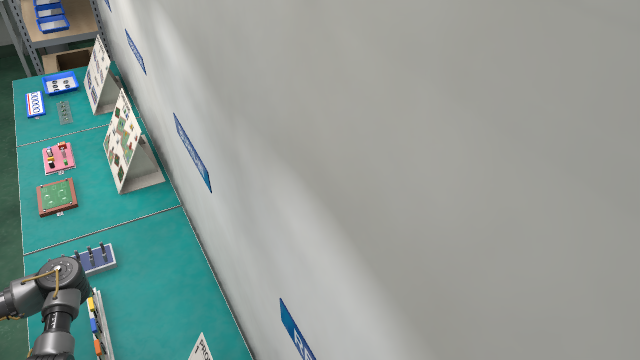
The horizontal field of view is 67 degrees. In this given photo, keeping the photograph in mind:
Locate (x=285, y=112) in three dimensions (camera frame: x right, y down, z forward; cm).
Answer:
(-4.2, -8.3, 59.5)

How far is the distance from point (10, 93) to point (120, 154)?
3089mm

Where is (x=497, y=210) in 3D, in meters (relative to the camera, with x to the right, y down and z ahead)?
(0.111, 0.019, 0.304)

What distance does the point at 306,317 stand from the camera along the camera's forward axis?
796 mm

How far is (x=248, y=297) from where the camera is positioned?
1.257 meters

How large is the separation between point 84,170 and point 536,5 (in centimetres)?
223.0

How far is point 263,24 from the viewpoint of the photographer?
0.572 metres

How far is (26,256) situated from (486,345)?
1825 millimetres

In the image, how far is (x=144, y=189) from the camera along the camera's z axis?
2.038m

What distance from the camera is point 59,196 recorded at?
1.975 meters

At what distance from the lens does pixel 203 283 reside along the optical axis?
1639 millimetres

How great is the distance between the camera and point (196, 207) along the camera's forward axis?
1.673 m

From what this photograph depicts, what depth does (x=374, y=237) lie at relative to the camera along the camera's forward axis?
0.475 m

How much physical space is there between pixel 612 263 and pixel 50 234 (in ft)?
6.487

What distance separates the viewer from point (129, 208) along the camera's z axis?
194.4 cm

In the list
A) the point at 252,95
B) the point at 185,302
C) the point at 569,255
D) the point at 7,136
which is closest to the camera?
the point at 569,255

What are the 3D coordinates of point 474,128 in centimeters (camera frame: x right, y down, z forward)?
(9.6, -3.2, 30.0)

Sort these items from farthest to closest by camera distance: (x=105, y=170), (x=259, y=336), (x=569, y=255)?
(x=105, y=170), (x=259, y=336), (x=569, y=255)

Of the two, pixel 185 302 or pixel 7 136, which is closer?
pixel 185 302

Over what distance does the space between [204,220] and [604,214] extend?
1450mm

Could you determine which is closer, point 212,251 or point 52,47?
point 212,251

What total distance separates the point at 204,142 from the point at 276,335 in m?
0.477

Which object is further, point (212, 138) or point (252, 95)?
point (212, 138)
